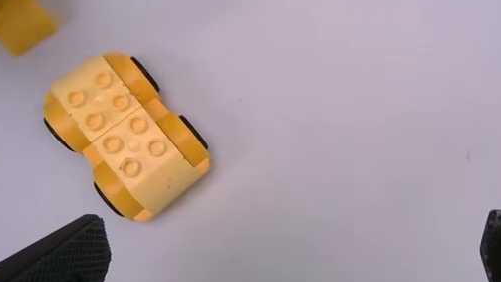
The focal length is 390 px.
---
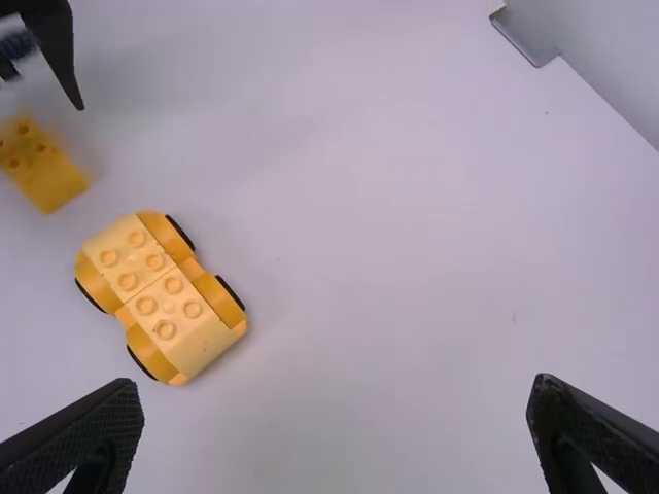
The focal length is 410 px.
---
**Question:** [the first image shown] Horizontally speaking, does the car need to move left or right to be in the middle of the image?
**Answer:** right

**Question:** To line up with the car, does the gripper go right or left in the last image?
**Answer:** left

